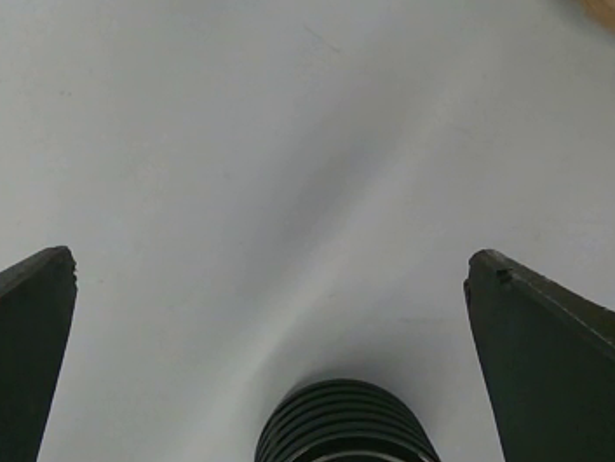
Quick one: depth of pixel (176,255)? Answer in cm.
35.9 centimetres.

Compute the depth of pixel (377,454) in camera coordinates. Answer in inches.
11.1 inches.

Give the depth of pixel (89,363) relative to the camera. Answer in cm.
35.9 centimetres.

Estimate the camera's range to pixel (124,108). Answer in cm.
35.3 centimetres.

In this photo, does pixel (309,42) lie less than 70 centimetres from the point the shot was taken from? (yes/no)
Yes.

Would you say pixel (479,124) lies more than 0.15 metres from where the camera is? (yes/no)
Yes.

